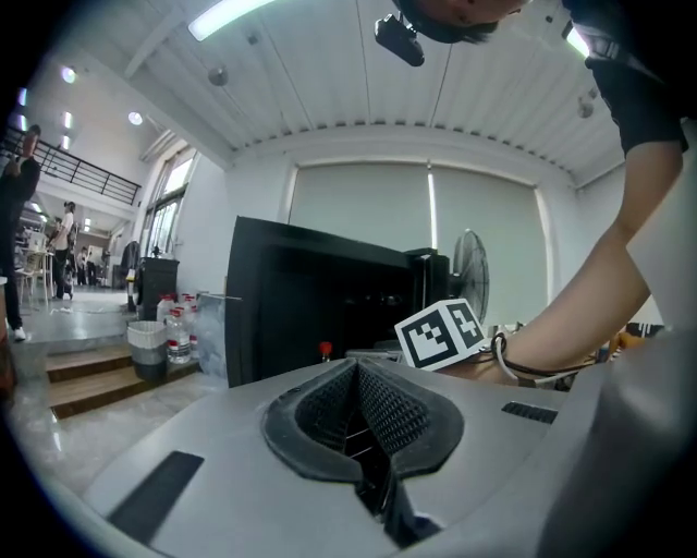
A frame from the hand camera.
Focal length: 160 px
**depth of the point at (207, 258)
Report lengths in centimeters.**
186.7

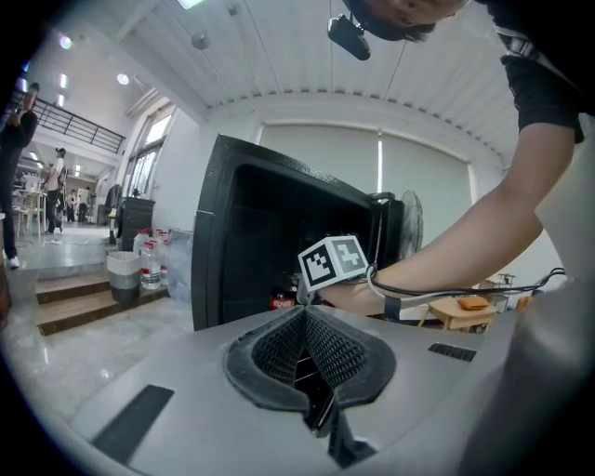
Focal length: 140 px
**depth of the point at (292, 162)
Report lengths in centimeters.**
20.9

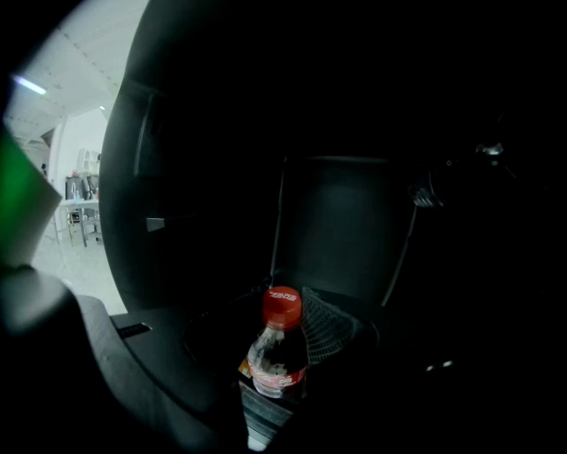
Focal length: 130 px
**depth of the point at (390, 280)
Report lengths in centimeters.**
21.2

